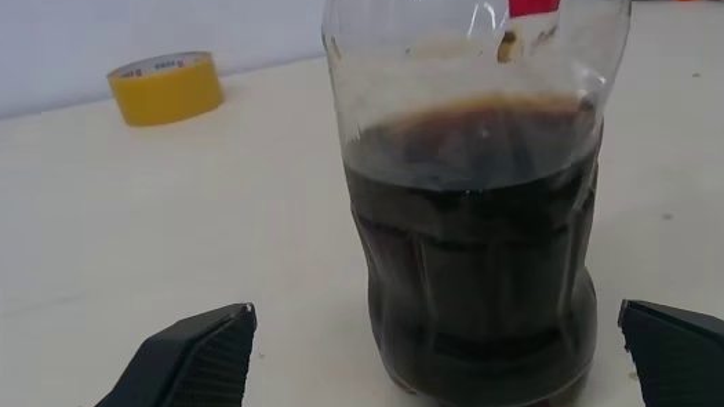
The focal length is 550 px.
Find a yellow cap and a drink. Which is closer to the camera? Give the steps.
Yellow cap: pixel (168, 87), depth ≈ 46.0 cm
Drink: pixel (472, 193), depth ≈ 11.0 cm
Compare the depths: 11.0 < 46.0
Closer: drink
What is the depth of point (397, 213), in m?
0.118
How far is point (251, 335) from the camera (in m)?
0.101
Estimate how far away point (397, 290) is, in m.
0.135
